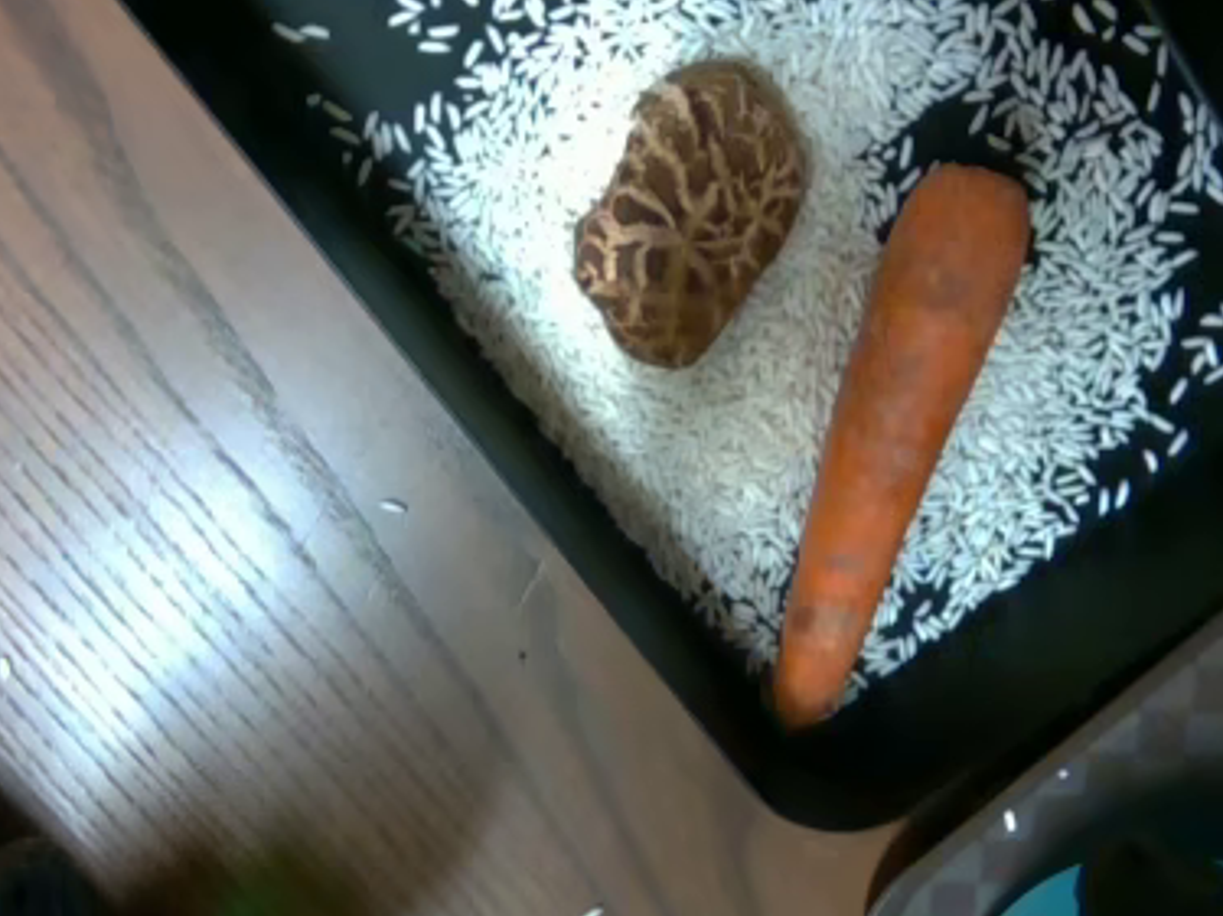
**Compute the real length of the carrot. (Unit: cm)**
About 13.5 centimeters.

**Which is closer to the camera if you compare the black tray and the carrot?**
It looks like the carrot is nearer.

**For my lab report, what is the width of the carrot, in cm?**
Probably around 2.4 centimeters.

